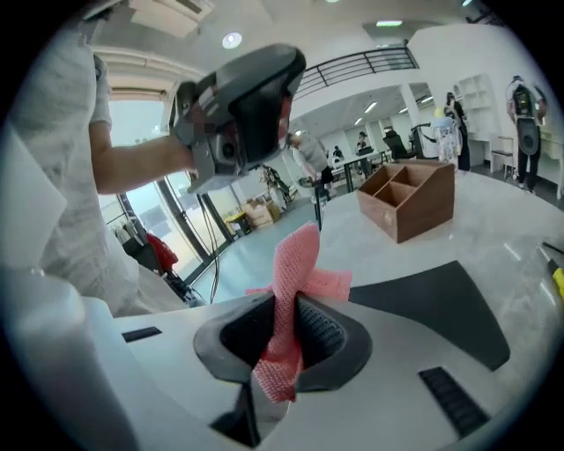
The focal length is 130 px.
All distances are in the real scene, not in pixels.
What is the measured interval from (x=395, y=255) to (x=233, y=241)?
9.877 ft

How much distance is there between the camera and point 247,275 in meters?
1.542

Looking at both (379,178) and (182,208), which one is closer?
(379,178)

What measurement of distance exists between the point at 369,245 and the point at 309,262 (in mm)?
205

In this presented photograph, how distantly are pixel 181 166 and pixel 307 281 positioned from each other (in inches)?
7.54

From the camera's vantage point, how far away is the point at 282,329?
0.091m

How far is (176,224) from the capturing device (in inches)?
76.91

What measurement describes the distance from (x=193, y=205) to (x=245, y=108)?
9.223 ft

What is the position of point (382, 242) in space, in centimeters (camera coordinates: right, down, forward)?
(19.5, 3.2, 22.6)

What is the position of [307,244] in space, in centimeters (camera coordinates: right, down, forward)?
(1.8, 1.4, 10.3)

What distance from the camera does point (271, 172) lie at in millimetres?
3250

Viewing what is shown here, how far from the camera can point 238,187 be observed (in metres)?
3.347

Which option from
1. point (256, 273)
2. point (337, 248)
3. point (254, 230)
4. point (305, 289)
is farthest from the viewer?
point (254, 230)

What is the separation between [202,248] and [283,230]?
1576mm

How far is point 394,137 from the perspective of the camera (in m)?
2.276

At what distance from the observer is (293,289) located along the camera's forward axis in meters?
0.096

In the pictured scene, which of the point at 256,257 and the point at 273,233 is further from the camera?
the point at 273,233

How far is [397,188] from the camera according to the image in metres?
0.232

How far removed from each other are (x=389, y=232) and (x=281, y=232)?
2.079 m

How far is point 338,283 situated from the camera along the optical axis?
10.7cm

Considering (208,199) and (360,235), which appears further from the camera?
(208,199)

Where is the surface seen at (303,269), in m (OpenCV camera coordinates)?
(0.015, 0.033, 0.099)

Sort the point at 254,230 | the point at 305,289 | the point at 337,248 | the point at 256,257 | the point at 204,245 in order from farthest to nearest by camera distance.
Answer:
the point at 254,230
the point at 204,245
the point at 256,257
the point at 337,248
the point at 305,289
